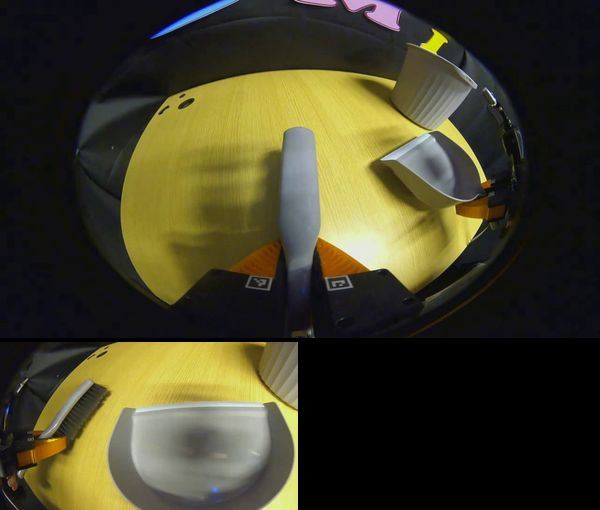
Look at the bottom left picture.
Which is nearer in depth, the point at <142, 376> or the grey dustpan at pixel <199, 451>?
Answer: the grey dustpan at pixel <199, 451>
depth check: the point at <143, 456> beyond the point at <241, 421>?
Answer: yes
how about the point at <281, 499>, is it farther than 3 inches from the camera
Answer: yes
